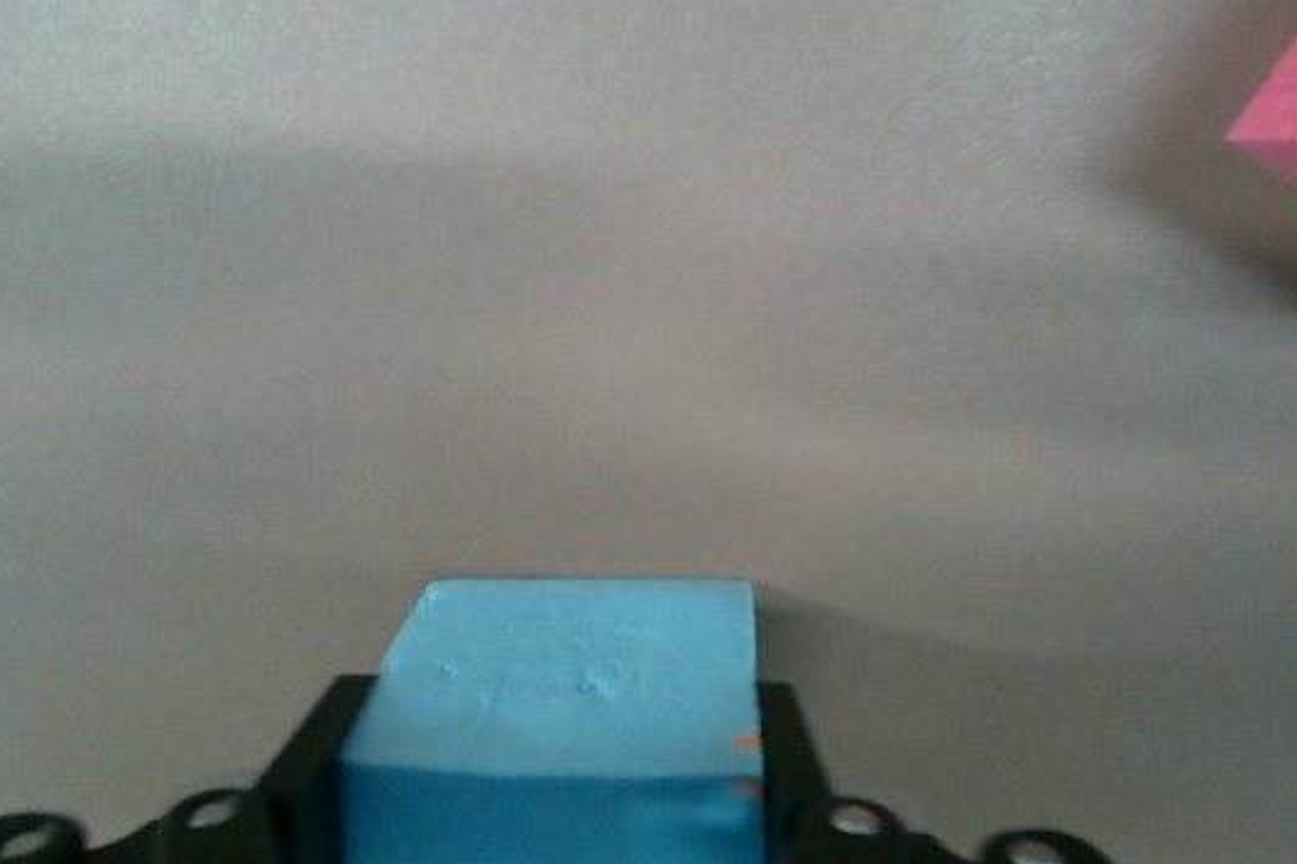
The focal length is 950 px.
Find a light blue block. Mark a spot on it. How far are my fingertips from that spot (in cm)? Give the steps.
Where the fingertips would meet: at (562, 753), depth ≈ 16.4 cm
Light blue block: at (551, 764), depth ≈ 12.8 cm
Ahead = object depth − fingertip depth = 12.8 − 16.4 = -3.6 cm
Right of the fingertips ≈ 0.1 cm
Down from the fingertips ≈ -1.2 cm
Distance = √(ahead² + right² + down²) = √((-3.6)² + 0.1² + (-1.2)²) = 3.8 cm
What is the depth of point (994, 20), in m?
0.147
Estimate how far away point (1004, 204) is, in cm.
15.4
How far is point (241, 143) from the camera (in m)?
0.163
